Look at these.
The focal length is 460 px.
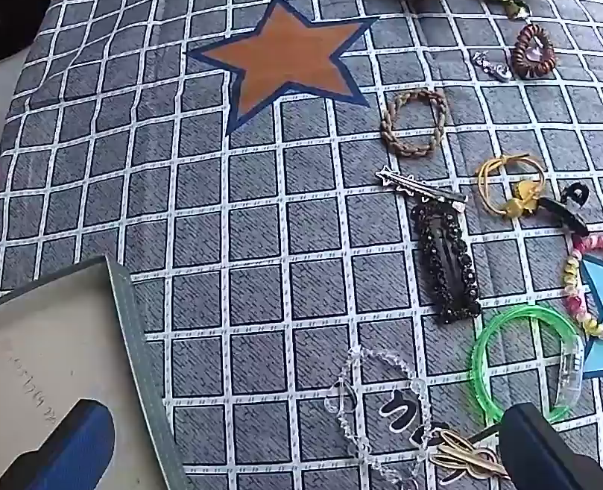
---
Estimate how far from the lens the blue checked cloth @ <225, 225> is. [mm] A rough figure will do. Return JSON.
{"value_mm": 314}
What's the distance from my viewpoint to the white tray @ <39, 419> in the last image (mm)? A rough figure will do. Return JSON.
{"value_mm": 272}
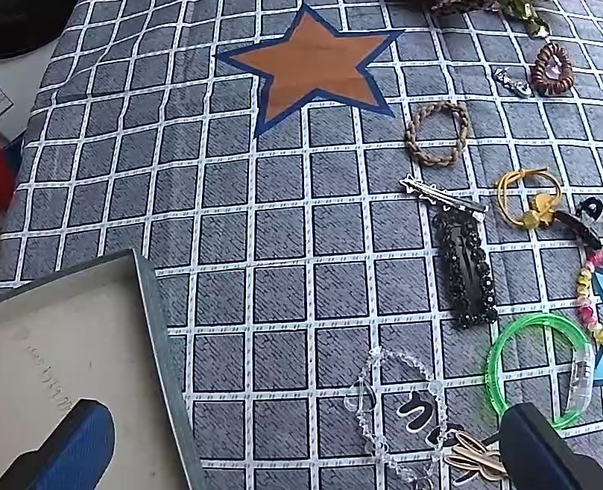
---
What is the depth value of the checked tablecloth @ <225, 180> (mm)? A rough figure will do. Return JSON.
{"value_mm": 339}
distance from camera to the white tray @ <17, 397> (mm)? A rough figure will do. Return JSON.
{"value_mm": 285}
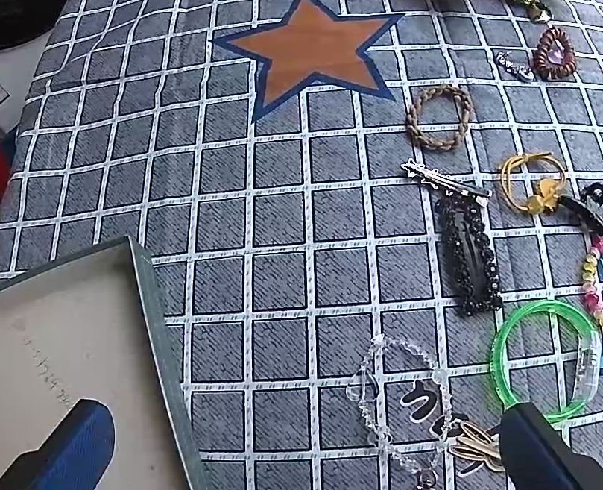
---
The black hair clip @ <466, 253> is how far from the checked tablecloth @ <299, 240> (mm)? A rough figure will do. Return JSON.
{"value_mm": 110}
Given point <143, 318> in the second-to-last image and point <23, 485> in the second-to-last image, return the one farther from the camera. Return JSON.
{"value": "point <143, 318> in the second-to-last image"}
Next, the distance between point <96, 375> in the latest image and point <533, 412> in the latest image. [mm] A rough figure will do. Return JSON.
{"value_mm": 271}
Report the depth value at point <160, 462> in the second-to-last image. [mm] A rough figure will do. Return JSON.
{"value_mm": 262}
